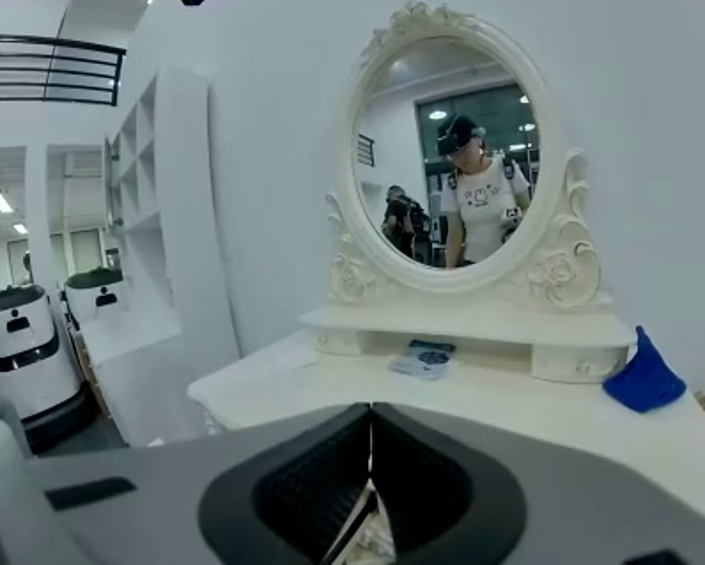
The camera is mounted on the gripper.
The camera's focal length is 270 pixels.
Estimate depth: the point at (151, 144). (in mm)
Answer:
Approximately 948 millimetres.
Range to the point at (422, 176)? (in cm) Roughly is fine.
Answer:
That's 60 centimetres.
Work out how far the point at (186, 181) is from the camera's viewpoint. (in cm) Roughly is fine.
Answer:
The point at (186, 181) sits about 101 centimetres away.
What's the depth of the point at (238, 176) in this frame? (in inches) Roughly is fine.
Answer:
39 inches.
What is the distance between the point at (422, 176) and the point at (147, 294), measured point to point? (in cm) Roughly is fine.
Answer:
170 centimetres
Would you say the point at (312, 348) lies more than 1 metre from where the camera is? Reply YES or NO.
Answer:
NO
